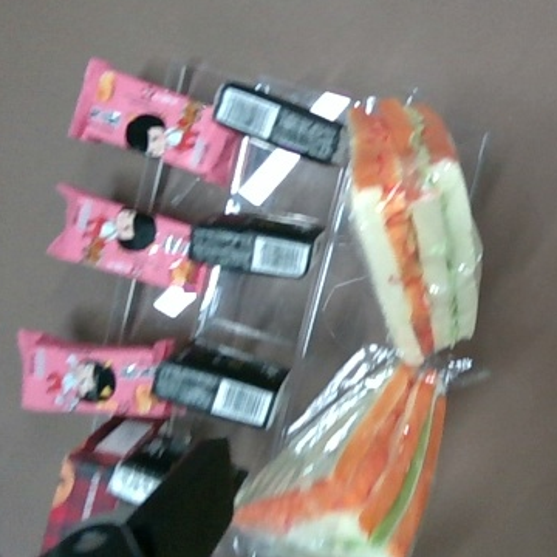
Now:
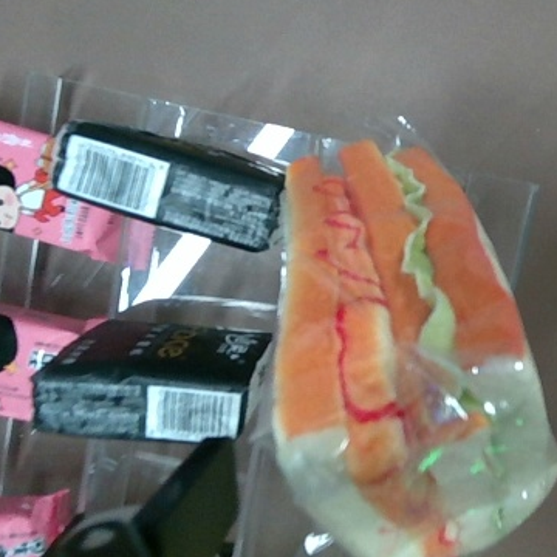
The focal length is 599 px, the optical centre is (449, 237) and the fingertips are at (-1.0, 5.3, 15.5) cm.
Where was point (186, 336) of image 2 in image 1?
[272, 221]
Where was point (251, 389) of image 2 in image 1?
[314, 245]
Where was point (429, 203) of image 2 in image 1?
[424, 123]
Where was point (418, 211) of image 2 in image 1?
[418, 125]
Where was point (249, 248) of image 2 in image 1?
[319, 160]
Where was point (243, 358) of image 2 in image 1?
[308, 232]
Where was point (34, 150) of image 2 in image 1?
[179, 106]
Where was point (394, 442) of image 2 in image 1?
[401, 203]
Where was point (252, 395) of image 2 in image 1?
[314, 253]
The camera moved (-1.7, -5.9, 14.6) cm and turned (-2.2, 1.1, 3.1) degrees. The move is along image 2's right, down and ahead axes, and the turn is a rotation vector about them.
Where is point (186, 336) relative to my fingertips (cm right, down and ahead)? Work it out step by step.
Same point in image 1: (272, 221)
Lens distortion: small
With the camera's turn undone = (272, 221) rotated by (2.2, -1.1, -3.1) degrees = (258, 208)
Parallax in y = 208 - 336 = -128 px
Pixels from centre = 208 - 237 = -29 px
Depth = (focal length * move down - pixels from centre * move ahead) / parallax = (599 * (-5.9) - (-29) * 14.6) / (-128) = (-3534.1 - (-423.4)) / (-128) = -3110.7 / (-128) = 24.3 cm
Right of the camera ≈ -10.8 cm
Down from the camera ≈ 4.1 cm
Offset = (right, down, depth) - fingertips = (-10.8, 4.1, 24.3) - (-1.0, 5.3, 15.5) = (-9.8, -1.2, 8.8) cm
Between the fingers? no
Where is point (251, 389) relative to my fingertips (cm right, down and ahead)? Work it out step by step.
Same point in image 1: (314, 245)
Lens distortion: small
With the camera's turn undone = (314, 245) rotated by (2.2, -1.1, -3.1) degrees = (302, 230)
Parallax in y = 230 - 389 = -159 px
Pixels from centre = 230 - 237 = -7 px
Depth = (focal length * move down - pixels from centre * move ahead) / parallax = (599 * (-5.9) - (-7) * 14.6) / (-159) = (-3534.1 - (-102.2)) / (-159) = -3431.9 / (-159) = 21.6 cm
Right of the camera = (x - centre x) * depth / focal length = (251 - 449) * 21.6 / 599 = -7.1 cm
Down from the camera = (y - centre y) * depth / focal length = (389 - 237) * 21.6 / 599 = 5.5 cm
Offset = (right, down, depth) - fingertips = (-7.1, 5.5, 21.6) - (-1.0, 5.3, 15.5) = (-6.1, 0.2, 6.1) cm
Between the fingers? no
